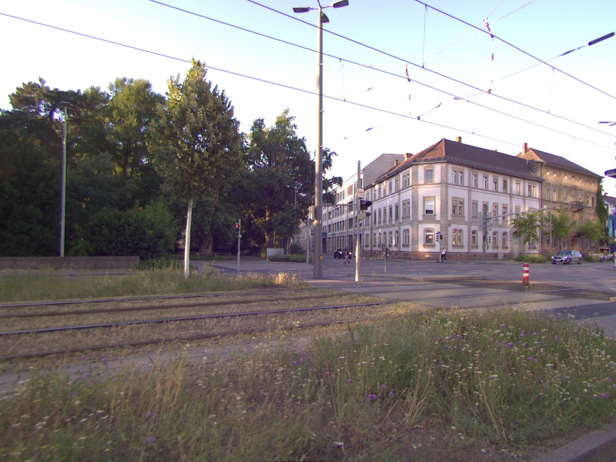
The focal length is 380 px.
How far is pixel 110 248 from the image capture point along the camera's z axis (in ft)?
74.0

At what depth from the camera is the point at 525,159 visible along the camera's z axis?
64404 millimetres

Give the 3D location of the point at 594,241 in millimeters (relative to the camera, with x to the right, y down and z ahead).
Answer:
(53557, 1821, 72003)

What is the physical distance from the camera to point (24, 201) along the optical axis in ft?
72.9

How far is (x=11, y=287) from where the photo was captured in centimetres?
976

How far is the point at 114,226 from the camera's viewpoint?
22.9 meters

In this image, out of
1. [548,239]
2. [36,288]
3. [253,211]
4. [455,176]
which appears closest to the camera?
[36,288]

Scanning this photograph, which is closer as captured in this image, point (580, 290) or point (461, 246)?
point (580, 290)

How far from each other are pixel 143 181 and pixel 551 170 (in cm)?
6328

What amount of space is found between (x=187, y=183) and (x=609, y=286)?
15613 mm

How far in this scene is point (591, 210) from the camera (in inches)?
2830

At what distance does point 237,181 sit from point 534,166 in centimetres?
4790

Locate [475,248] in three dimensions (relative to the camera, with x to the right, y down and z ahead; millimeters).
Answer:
(22591, 2271, 51499)

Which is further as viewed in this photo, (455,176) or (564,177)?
(564,177)

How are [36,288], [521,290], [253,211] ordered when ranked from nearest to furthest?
[36,288] < [521,290] < [253,211]

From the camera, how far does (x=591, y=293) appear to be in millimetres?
11649

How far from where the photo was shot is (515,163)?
60.7 m

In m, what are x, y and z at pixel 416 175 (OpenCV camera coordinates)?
(13.97, -6.87, 49.03)

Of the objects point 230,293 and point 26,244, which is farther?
point 26,244

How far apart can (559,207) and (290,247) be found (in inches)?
1970

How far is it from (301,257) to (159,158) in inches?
1010

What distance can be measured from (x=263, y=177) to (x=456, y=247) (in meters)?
26.0

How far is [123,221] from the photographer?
22898 mm
